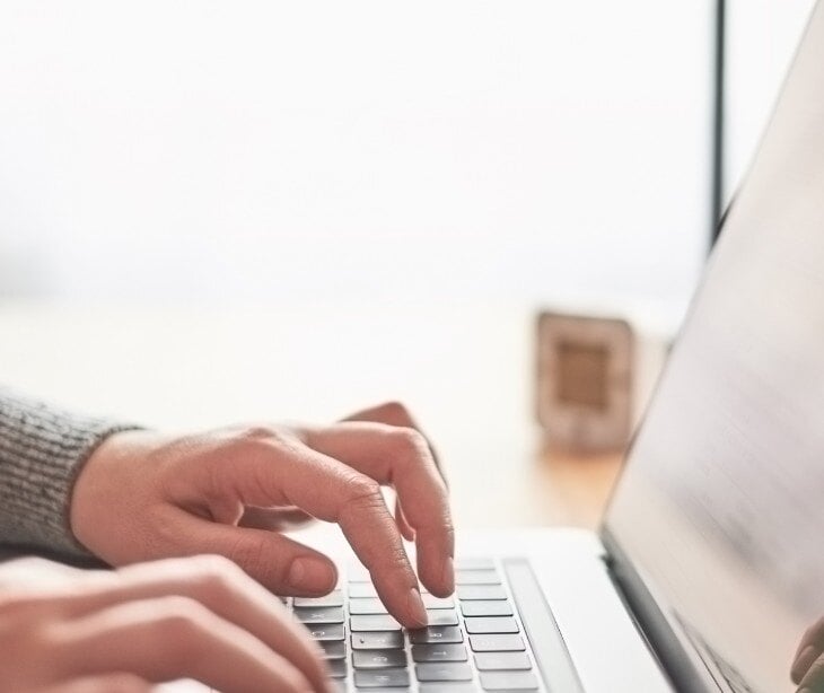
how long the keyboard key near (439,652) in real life 1.5 cm
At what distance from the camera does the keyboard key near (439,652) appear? 53.6 cm
